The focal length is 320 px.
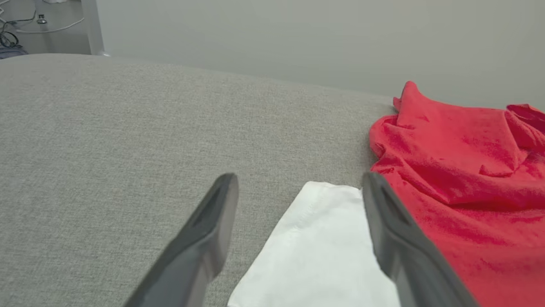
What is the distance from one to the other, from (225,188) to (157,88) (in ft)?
0.996

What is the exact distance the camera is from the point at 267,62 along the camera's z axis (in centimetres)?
67.5

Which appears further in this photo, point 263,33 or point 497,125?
point 263,33

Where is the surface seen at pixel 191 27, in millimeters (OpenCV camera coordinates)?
(-160, -251, 638)

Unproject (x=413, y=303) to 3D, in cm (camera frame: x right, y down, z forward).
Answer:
(3.0, 3.2, 6.5)

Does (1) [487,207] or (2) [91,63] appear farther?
(2) [91,63]

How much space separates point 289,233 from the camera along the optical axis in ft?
0.731

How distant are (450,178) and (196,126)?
0.236 m

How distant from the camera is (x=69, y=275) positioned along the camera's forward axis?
0.610 feet

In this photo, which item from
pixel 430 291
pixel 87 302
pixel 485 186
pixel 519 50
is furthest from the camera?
pixel 519 50

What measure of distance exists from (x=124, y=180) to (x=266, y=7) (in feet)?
1.579

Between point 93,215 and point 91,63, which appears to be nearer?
point 93,215

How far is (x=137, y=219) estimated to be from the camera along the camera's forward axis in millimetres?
220

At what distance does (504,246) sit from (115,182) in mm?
301

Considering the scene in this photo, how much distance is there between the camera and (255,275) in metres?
0.196

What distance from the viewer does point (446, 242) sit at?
0.222 m

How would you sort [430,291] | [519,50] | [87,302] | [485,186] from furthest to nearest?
[519,50], [485,186], [87,302], [430,291]

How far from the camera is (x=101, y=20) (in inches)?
25.09

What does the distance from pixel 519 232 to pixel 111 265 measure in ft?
1.045

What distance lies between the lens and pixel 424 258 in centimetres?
6.9

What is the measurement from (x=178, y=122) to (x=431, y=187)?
24.1 cm

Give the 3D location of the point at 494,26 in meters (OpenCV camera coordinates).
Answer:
(0.446, -0.256, 0.609)

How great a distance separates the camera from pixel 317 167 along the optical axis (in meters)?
0.287
